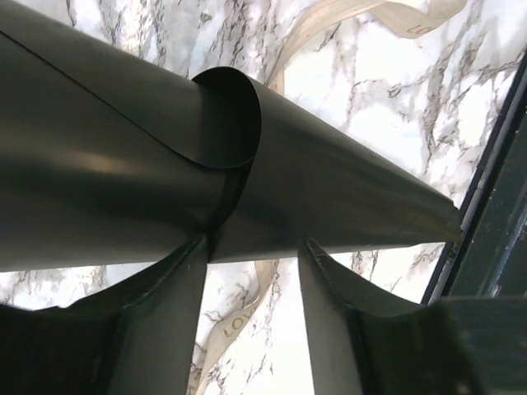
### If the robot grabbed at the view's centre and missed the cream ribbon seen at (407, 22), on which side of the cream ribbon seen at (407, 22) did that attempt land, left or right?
left

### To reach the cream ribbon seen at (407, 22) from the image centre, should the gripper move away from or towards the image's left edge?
away from

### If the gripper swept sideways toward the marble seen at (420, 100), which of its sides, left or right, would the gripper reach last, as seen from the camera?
right

